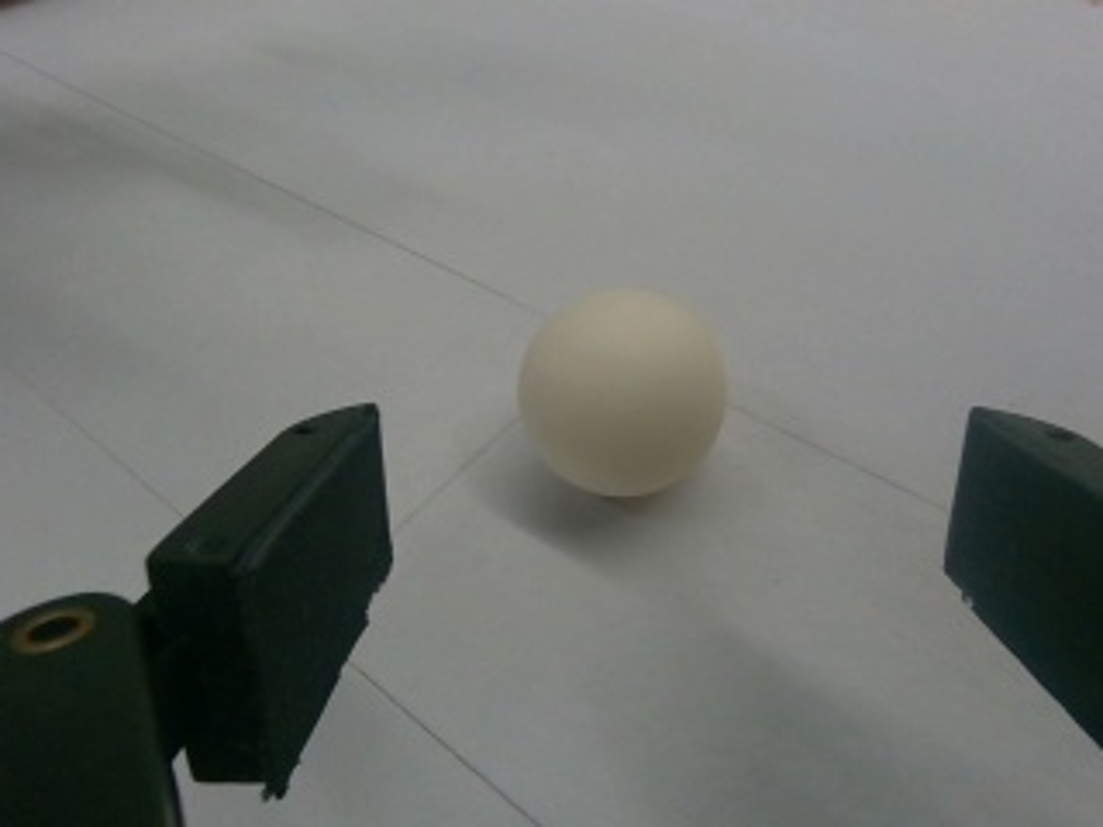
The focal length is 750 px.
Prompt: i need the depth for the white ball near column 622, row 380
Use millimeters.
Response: Roughly 127 millimeters from the viewpoint.

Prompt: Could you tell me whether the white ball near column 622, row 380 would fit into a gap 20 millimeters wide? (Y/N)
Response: N.

